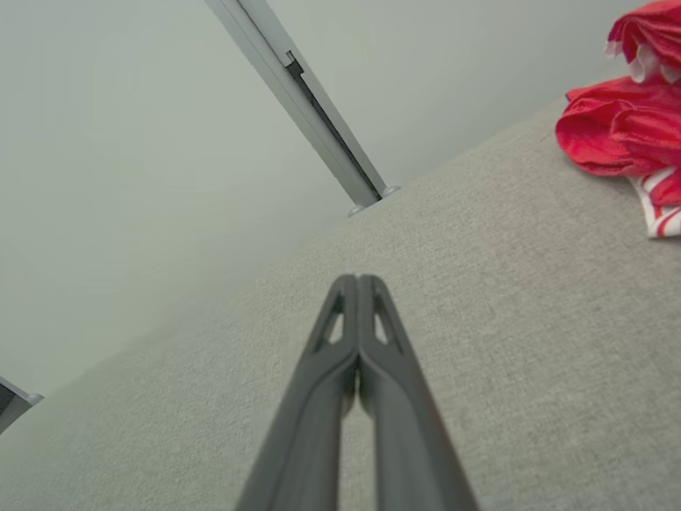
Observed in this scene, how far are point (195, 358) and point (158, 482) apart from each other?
12.1 cm

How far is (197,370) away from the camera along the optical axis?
1.202 ft

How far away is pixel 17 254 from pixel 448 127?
2.737 feet

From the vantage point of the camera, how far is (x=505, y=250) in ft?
0.839

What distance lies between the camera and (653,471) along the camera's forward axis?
13.7cm

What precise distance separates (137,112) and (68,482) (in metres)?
0.529

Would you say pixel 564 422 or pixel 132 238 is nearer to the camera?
pixel 564 422

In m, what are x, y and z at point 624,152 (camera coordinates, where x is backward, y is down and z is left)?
(-0.240, -0.060, -0.163)

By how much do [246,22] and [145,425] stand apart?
527mm

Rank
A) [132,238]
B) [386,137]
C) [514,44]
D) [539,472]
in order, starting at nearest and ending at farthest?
[539,472] → [514,44] → [386,137] → [132,238]

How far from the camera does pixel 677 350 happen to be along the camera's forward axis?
0.521 ft

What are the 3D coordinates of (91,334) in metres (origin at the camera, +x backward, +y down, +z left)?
(-0.971, 0.173, 0.547)

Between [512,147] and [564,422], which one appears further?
[512,147]

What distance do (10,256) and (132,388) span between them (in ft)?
2.082

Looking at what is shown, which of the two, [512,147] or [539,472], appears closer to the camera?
[539,472]

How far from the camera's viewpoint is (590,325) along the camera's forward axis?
0.188 metres

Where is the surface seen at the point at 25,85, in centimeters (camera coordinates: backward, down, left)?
(-66.9, -25.7, 47.5)

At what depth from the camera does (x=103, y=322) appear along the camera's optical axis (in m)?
0.949

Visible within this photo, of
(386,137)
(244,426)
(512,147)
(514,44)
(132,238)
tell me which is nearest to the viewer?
(244,426)

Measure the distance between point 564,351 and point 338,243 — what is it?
0.247m

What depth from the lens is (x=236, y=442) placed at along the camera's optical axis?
0.268 meters

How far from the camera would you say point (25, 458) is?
0.464 meters

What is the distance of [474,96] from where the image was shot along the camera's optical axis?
2.100ft
